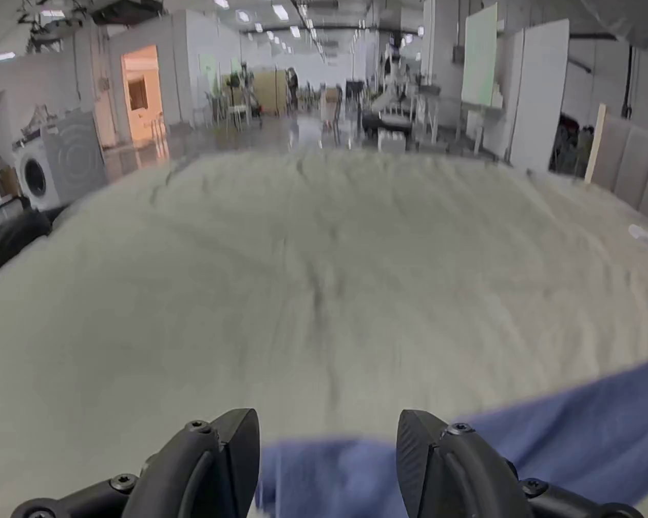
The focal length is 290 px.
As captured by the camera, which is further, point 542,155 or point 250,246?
point 542,155

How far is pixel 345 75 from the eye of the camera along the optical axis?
6198mm

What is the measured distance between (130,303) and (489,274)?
454 mm

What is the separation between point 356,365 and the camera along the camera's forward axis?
0.234 m

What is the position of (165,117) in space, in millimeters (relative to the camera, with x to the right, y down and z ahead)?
(-3705, -3412, 5785)

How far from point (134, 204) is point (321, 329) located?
58.2 centimetres

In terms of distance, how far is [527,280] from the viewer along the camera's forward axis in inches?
13.25

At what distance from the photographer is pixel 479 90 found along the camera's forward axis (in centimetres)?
319.3

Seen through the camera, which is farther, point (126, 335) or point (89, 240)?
point (89, 240)

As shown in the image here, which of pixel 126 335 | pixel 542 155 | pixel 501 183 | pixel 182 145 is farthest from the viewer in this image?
pixel 182 145

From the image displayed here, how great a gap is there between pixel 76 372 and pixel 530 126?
3702 millimetres

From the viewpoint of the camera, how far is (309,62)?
6.079 meters

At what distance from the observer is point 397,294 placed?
313mm

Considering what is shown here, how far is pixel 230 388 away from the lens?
212 mm

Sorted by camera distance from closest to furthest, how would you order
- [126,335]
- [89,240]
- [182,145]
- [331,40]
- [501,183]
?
[126,335]
[89,240]
[501,183]
[182,145]
[331,40]

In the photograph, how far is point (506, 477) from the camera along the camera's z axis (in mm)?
46

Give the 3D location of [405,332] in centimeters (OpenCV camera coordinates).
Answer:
(7.8, 6.9, 26.5)

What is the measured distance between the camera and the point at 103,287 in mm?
322

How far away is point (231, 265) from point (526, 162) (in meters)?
3.442

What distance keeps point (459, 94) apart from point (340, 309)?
613.2 centimetres

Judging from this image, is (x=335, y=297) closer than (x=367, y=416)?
No

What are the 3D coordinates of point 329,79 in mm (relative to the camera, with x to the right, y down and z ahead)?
(114, -4339, 6262)

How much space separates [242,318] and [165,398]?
10.9 centimetres
